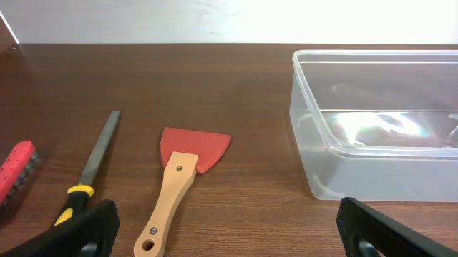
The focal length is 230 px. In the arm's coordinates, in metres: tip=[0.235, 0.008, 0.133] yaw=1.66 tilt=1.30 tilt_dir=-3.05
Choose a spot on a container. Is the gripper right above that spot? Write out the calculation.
Container: pixel (374, 106)
Where the gripper would land: below the picture
Error right in the picture ≈ 0.223 m
Error up in the picture ≈ 0.242 m
Picture right, in the arm's axes = (cos(yaw), sin(yaw)) = (cos(1.66), sin(1.66)) = (-0.089, 0.996)
Picture up, in the arm's axes = (-sin(yaw), cos(yaw)) = (-0.996, -0.089)
Move = error right × picture right + error up × picture up = 0.223 × (-0.089, 0.996) + 0.242 × (-0.996, -0.089) = (-0.261, 0.201) m
Goal = tip + move = (0.235, 0.008) + (-0.261, 0.201) = (-0.026, 0.209) m
Distance to move = √((-0.261)² + 0.201²) = 0.329 m
Lined up (within 0.02 m)? 0.329 ≥ 0.02, so no
